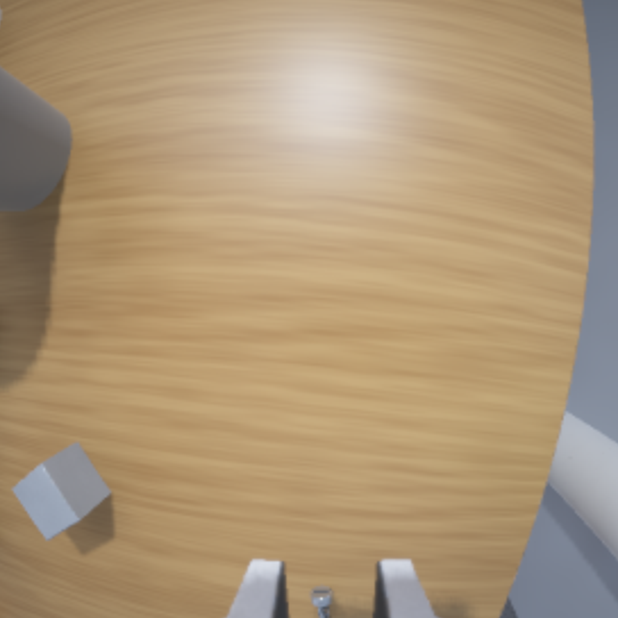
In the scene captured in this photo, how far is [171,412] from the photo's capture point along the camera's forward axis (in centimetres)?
17.8

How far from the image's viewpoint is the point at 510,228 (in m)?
0.16

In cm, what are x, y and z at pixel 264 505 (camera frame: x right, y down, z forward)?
(-2.1, 8.9, 17.5)

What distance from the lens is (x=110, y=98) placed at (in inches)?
6.99

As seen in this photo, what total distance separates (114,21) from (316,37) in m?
0.11

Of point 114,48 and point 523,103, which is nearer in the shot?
point 523,103

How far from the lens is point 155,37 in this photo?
174 mm

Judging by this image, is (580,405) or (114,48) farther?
(580,405)

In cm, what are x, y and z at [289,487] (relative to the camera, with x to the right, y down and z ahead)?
(-0.9, 7.9, 17.3)

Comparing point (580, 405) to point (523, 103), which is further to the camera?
point (580, 405)

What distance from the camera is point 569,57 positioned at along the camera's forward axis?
5.99 inches

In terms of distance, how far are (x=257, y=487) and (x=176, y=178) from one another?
143 millimetres

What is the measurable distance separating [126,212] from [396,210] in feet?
0.39

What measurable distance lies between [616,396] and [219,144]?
1.461 ft

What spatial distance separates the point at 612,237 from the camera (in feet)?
1.35

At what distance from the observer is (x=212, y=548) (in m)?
0.18

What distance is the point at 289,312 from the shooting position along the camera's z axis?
171 mm
